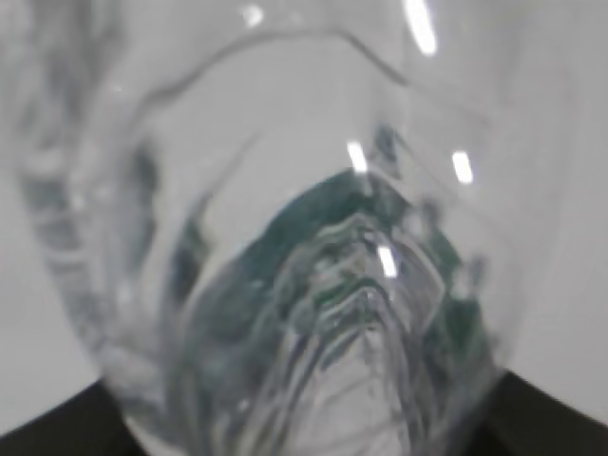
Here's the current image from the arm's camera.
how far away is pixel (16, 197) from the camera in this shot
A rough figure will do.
Pixel (16, 197) sits about 0.28 meters away.
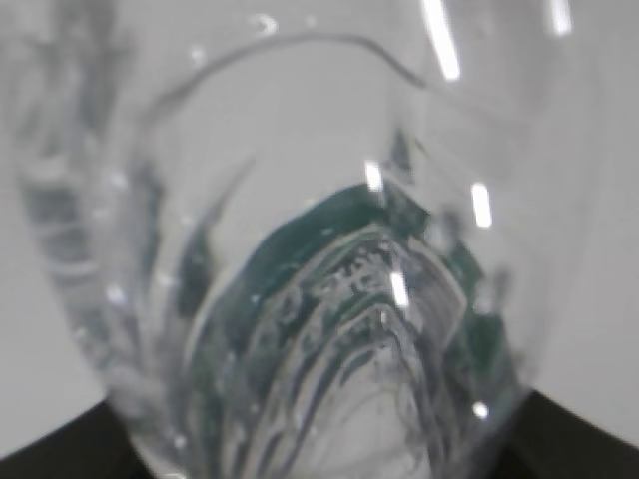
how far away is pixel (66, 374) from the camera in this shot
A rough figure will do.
Pixel (66, 374) sits about 0.34 meters away.
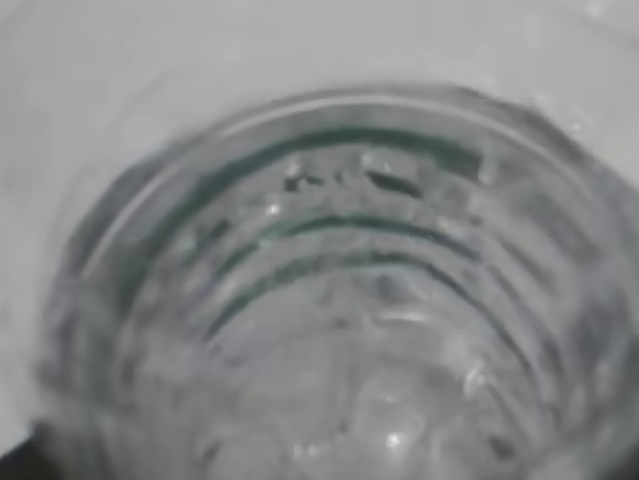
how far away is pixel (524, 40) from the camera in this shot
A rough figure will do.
Pixel (524, 40) sits about 0.27 meters away.
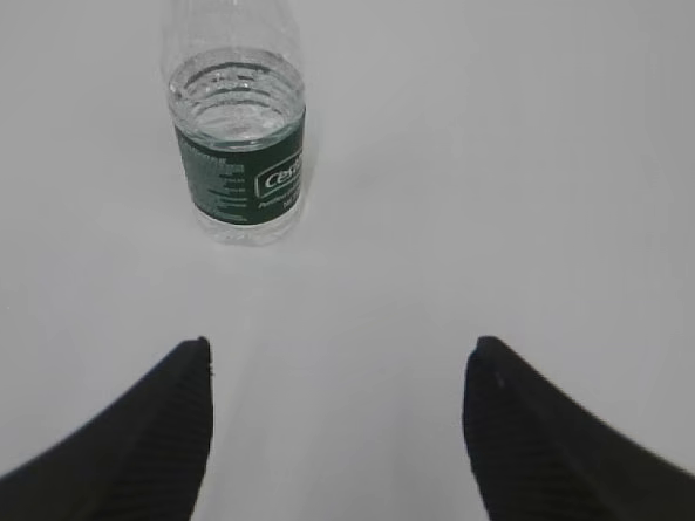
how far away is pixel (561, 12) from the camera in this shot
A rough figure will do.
Pixel (561, 12) sits about 0.45 meters away.
